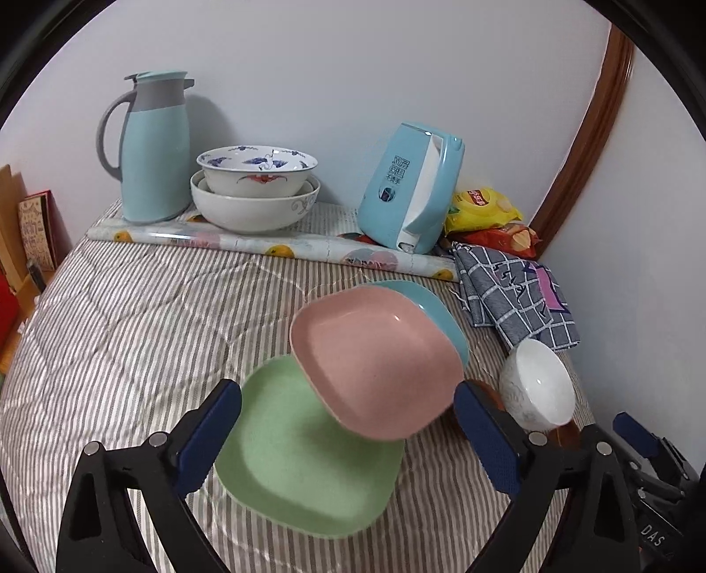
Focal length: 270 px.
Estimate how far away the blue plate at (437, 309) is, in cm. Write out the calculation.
Real size ~ 13.1 cm
Opposite edges: (389, 279), (469, 348)
Apparent size = sqrt((469 - 389)**2 + (348 - 279)**2) = 106 px
Distance from the camera = focal length * real size / apparent size = 270 * 13.1 / 106 = 33.4 cm
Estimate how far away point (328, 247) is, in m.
0.358
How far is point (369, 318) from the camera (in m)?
0.271
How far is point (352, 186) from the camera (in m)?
0.493
